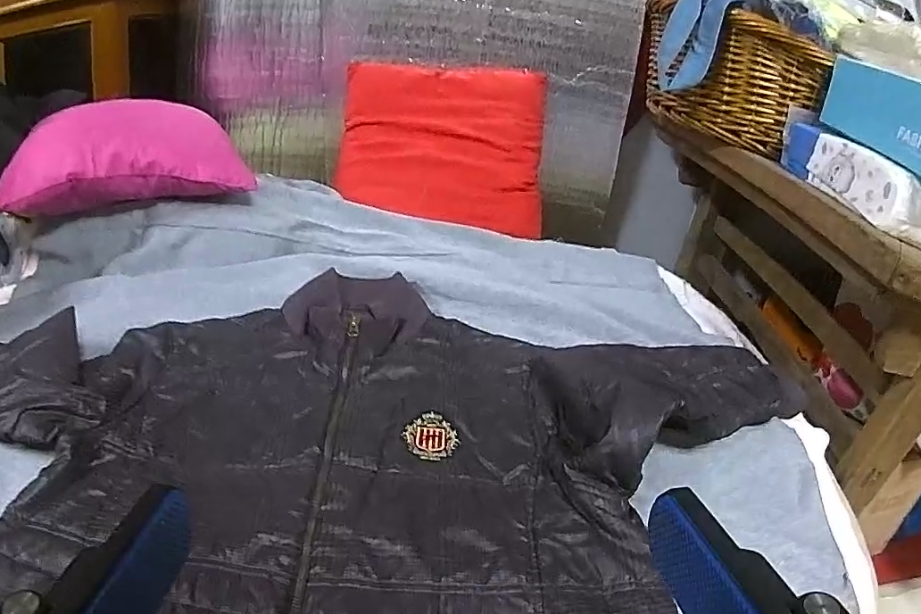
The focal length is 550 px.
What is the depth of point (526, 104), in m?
1.01
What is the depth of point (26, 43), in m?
0.81
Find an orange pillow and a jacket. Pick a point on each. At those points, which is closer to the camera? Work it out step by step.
Orange pillow: pixel (443, 144), depth ~ 97.6 cm
Jacket: pixel (371, 545), depth ~ 35.6 cm
Compare the depths: 35.6 < 97.6
Closer to the camera: jacket
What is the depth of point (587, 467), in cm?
39.1
